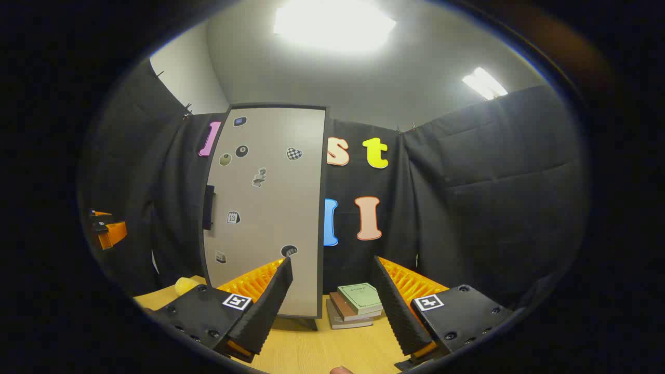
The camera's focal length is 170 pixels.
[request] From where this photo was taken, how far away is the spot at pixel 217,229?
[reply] 39.5 cm
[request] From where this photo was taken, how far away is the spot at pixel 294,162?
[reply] 46.6 cm
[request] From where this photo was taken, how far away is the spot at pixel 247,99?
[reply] 213.6 cm
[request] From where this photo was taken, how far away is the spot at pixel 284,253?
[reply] 41.7 cm
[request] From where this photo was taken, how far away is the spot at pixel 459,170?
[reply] 68.7 cm
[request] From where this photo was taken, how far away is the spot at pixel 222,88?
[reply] 168.0 cm
